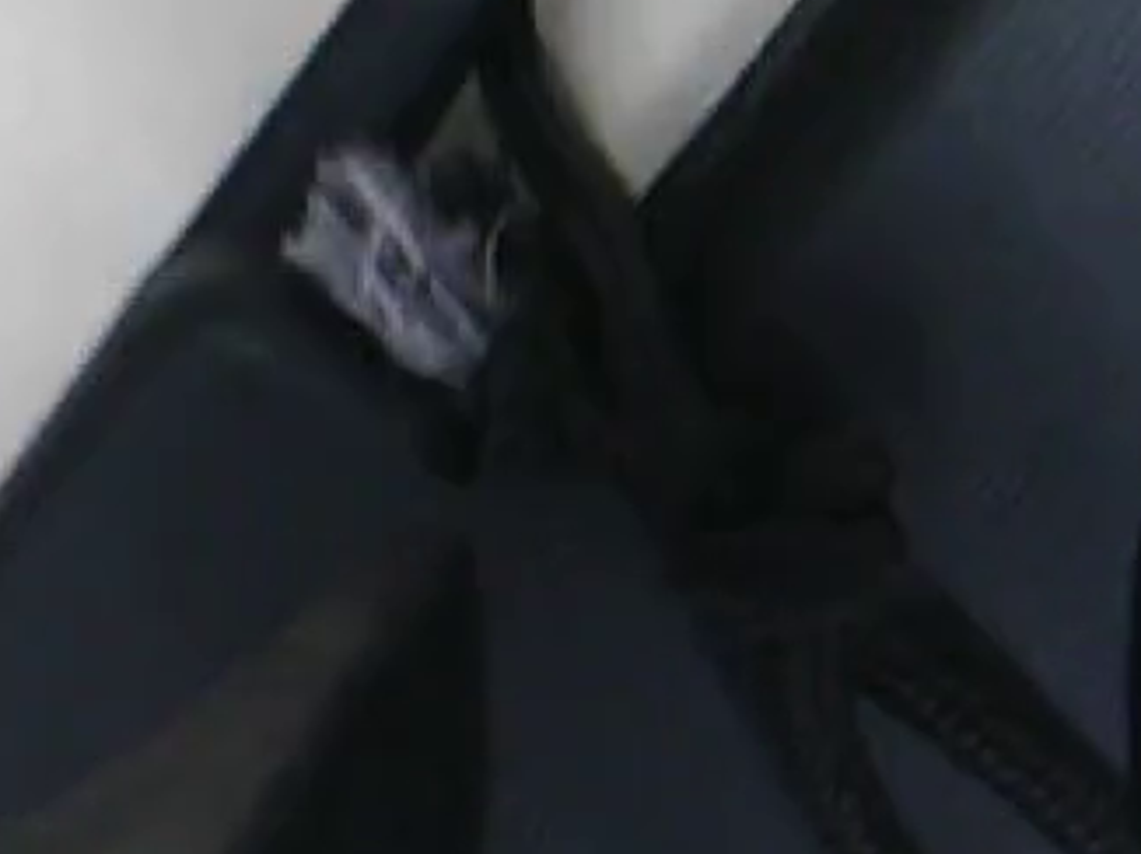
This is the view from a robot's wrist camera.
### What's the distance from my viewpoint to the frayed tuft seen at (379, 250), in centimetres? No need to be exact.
16 cm.

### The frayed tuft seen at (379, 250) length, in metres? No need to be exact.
0.02 m.

